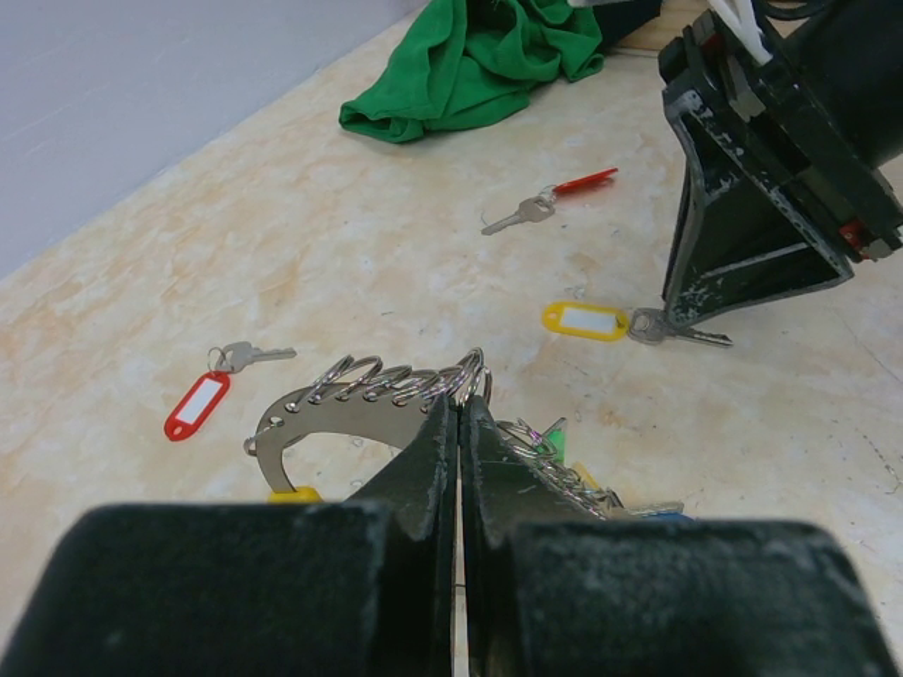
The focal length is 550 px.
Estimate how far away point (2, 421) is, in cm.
35.4
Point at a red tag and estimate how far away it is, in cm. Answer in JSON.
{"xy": [212, 387], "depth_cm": 33.2}
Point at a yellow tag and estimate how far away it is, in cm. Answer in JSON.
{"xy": [584, 320], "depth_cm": 31.5}
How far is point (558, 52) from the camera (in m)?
0.485
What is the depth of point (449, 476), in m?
0.097
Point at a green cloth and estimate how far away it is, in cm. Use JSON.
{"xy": [462, 71], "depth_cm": 45.0}
